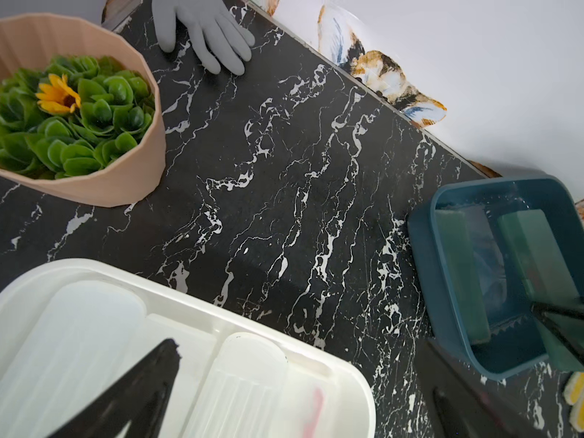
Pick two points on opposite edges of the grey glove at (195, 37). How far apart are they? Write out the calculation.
Physical span ≈ 13.6 cm
Edge pixels: (156, 37), (254, 37)
Span in pixels = 254 − 156 = 98 px
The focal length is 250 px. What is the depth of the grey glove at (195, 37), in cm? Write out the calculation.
Distance = focal length × physical span ÷ span in pixels = 250 × 13.6 ÷ 98 = 34.7 cm
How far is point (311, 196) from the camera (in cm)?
37.0
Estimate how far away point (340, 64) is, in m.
0.468
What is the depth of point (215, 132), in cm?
34.6
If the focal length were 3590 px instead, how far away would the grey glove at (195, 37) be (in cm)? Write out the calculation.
Distance = focal length × physical span ÷ span in pixels = 3590 × 13.6 ÷ 98 = 498.2 cm
